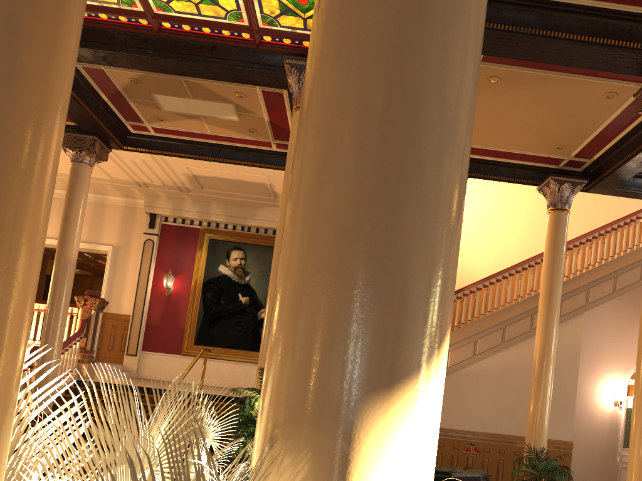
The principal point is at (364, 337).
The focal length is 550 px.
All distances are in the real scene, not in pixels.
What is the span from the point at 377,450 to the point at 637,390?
5.88 m

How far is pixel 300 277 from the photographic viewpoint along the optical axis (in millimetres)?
947

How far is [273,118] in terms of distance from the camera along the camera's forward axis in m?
8.92

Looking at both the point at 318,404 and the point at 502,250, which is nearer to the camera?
the point at 318,404

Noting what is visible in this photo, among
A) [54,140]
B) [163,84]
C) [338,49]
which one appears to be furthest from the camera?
[163,84]

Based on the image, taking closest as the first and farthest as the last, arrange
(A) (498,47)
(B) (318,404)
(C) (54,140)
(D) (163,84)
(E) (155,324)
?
(B) (318,404), (C) (54,140), (A) (498,47), (D) (163,84), (E) (155,324)

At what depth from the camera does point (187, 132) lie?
985 cm

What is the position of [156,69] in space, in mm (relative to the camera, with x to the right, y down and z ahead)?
(-2805, -3558, 7238)

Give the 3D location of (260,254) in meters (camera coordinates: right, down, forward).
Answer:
(-2.82, -2.24, 14.69)

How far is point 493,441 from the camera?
1111 cm

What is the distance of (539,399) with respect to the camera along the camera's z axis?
903 centimetres

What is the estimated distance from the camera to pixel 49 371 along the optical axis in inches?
61.8

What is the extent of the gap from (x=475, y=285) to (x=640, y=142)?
13.4 feet

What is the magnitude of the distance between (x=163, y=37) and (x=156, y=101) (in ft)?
6.70

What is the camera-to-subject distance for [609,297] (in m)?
11.4

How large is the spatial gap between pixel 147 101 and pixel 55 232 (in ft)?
25.3

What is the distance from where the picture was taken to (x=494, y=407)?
11166mm

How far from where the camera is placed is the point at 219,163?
11.5 meters

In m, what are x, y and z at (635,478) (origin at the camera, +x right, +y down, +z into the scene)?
(2.92, 1.51, 5.82)

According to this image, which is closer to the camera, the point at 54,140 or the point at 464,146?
the point at 464,146

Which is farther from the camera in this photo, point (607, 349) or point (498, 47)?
point (607, 349)

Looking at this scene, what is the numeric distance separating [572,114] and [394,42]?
25.9ft

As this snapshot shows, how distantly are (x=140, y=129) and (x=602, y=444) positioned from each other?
13681 mm
